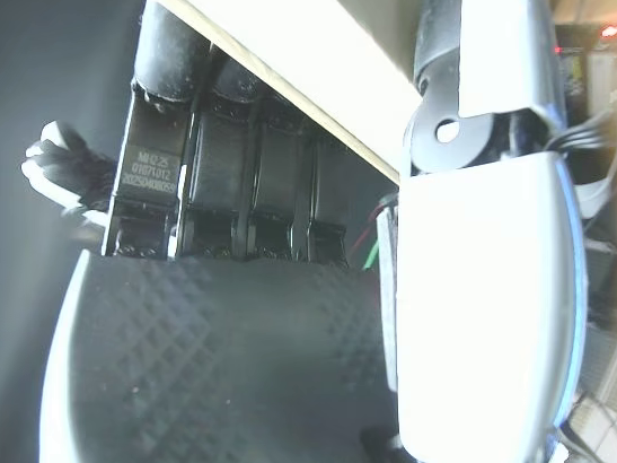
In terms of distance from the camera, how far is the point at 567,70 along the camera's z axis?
61.4 cm

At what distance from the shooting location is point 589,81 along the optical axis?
1.987 ft

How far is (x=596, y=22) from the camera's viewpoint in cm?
54.5

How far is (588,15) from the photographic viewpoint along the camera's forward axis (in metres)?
0.554

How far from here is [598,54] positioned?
0.550 m

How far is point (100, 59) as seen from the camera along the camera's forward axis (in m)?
0.569
